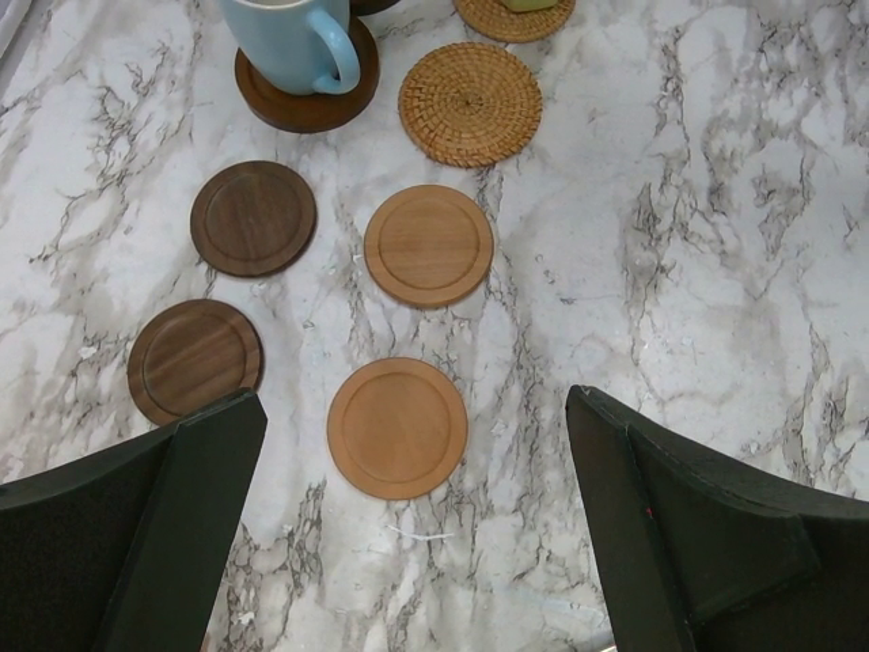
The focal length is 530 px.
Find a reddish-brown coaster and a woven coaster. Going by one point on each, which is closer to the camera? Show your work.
Reddish-brown coaster: at (194, 359), depth ≈ 35.2 cm
Woven coaster: at (471, 103), depth ≈ 39.8 cm
Depths: 35.2 < 39.8
Answer: reddish-brown coaster
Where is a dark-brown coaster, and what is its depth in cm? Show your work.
Location: (254, 219)
Edge pixels: (190, 219), (317, 219)
Span in the image = 317 - 190 = 127 px
Physical span ≈ 9.0 cm
Depth = focal length · physical span / span in the image = 530 · 9.0 / 127 = 37.6 cm
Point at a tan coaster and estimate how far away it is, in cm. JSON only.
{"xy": [397, 425], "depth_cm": 34.1}
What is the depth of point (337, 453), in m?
0.337
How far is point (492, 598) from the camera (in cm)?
32.2
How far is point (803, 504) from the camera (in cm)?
6.7
